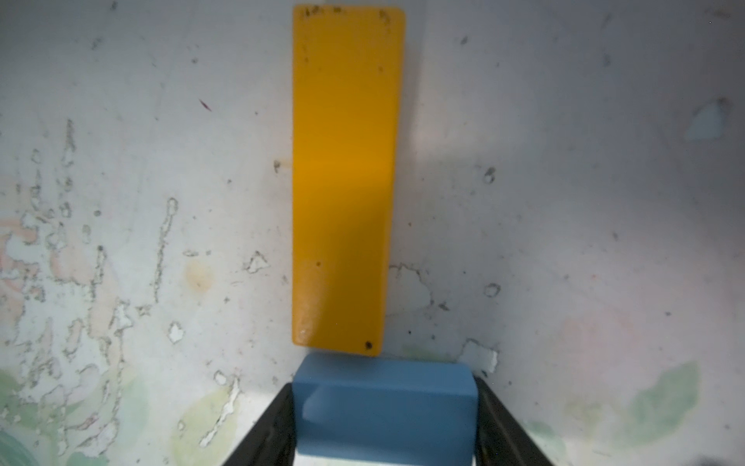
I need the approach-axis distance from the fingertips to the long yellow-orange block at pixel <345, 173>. ~0.9 centimetres
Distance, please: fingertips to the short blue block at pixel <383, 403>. ~1.6 centimetres
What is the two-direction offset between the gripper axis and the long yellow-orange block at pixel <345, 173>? left: 0.9 centimetres, up: 7.1 centimetres
